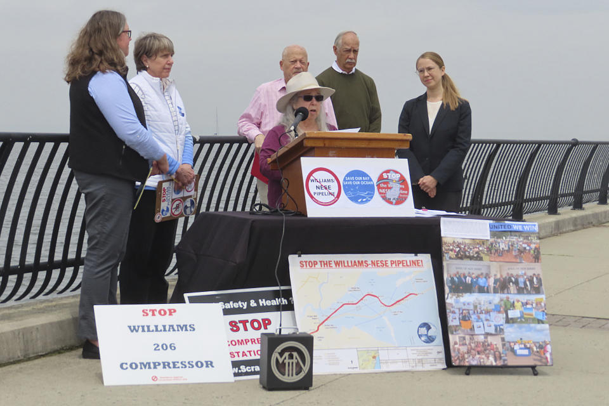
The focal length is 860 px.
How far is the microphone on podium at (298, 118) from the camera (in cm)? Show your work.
Edges: (306, 107), (291, 135)
Actual size: about 18.9 cm
Size in pixels = sqrt((306 - 291)^2 + (135 - 107)^2) = 32 px
Depth = focal length * actual size / size in pixels = 860 * 18.9 / 32 = 507.9 cm
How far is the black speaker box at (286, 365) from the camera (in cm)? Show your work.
Edges: (286, 333), (286, 390)
Actual size: about 29.7 cm
Size in pixels = 390 - 333 = 57 px
Depth = focal length * actual size / size in pixels = 860 * 29.7 / 57 = 448.1 cm
